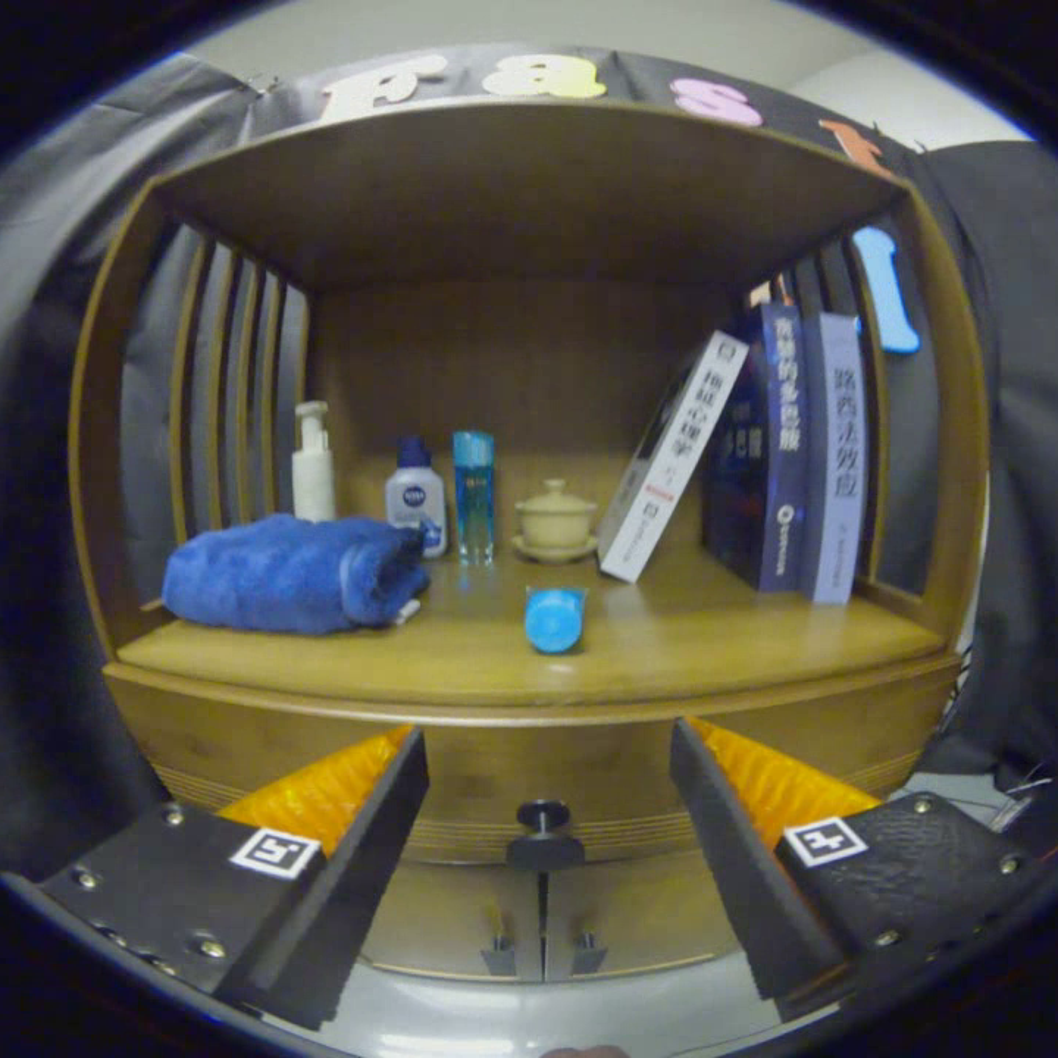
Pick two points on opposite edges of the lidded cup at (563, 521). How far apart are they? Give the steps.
Physical span ~ 7.3 cm
Endpoints: (515, 520), (593, 523)
Apparent span = sqrt((593 - 515)**2 + (523 - 520)**2) = 78 px
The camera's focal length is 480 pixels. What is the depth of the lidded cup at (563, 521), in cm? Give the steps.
Distance = focal length * physical span / apparent span = 480 * 7.3 / 78 = 44.9 cm
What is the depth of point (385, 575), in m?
0.295
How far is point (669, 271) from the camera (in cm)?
44.9
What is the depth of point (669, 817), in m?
0.217
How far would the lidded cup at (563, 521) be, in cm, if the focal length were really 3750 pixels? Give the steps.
Distance = focal length * physical span / apparent span = 3750 * 7.3 / 78 = 351.0 cm
